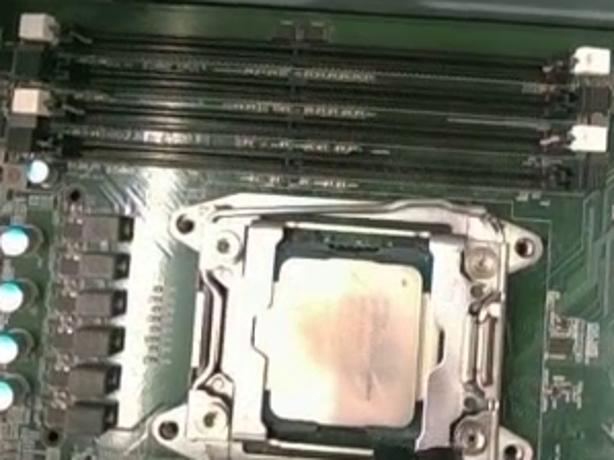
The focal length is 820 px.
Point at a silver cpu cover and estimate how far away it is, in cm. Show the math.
Pixel: (350, 315)
Endpoints: (195, 333), (501, 346)
Apparent size = √((501 - 195)² + (346 - 333)²) = 306 px
Actual size ≈ 8.2 cm
Depth = focal length × actual size / apparent size = 820 × 8.2 / 306 = 22.0 cm
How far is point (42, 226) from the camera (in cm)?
22.7
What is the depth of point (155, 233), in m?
0.226
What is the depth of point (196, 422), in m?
0.215
